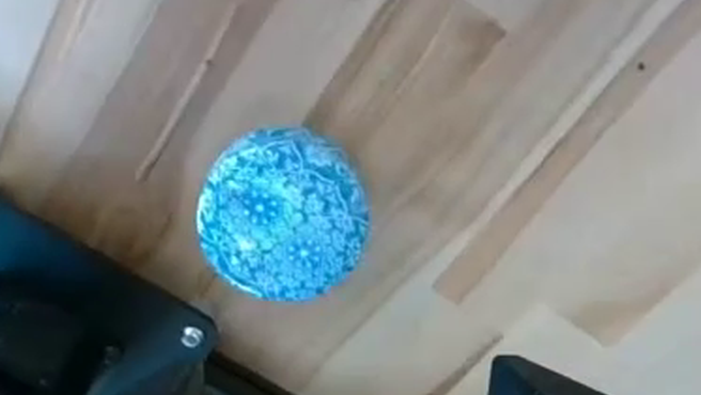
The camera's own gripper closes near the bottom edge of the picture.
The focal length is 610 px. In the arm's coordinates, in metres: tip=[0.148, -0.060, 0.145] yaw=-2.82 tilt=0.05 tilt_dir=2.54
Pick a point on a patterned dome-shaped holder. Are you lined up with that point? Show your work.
Patterned dome-shaped holder: pixel (282, 205)
Where the gripper would land: (310, 214)
Offset right in the image ≈ -0.010 m
Offset up in the image ≈ 0.002 m
Image right, in the arm's axes = (cos(yaw), sin(yaw)) = (cos(-2.82), sin(-2.82)) = (-0.949, -0.316)
Image up, in the arm's axes = (-sin(yaw), cos(yaw)) = (0.316, -0.949)
Move = offset right × image right + offset up × image up = -0.010 × (-0.949, -0.316) + 0.002 × (0.316, -0.949) = (0.010, 0.001) m
Target = tip + move = (0.148, -0.060) + (0.010, 0.001) = (0.158, -0.059) m
Distance to move = √(0.010² + 0.001²) = 0.010 m
Lined up (within 0.02 m)? 0.010 < 0.02, so yes
